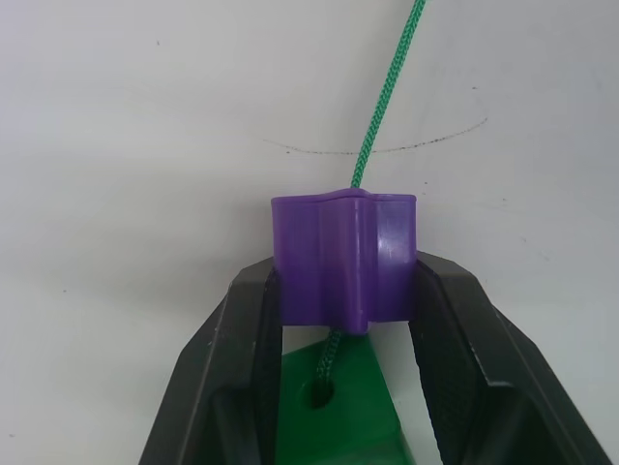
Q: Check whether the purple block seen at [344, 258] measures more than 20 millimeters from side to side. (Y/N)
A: Y
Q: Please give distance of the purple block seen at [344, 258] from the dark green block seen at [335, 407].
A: 35 millimeters
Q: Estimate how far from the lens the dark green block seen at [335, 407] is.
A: 87 millimeters
